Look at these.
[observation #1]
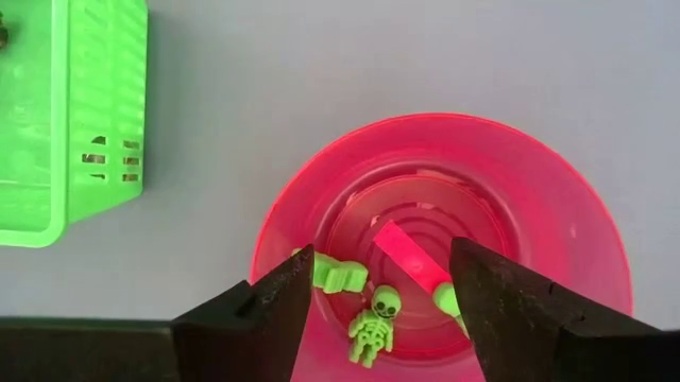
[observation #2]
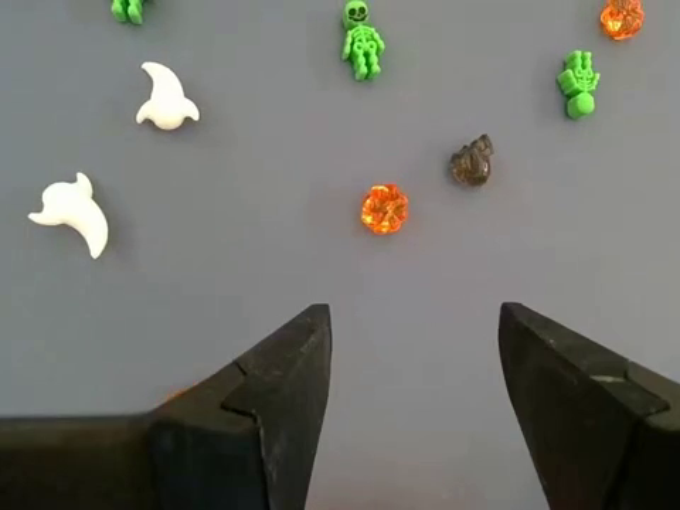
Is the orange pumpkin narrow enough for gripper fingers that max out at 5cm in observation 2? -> yep
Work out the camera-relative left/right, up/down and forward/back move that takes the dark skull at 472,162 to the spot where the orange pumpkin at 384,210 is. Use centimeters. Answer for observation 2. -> 4.3 left; 2.4 down; 0.8 back
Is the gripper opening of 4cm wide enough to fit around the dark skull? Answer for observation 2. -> yep
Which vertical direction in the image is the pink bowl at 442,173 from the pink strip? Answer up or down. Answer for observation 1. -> up
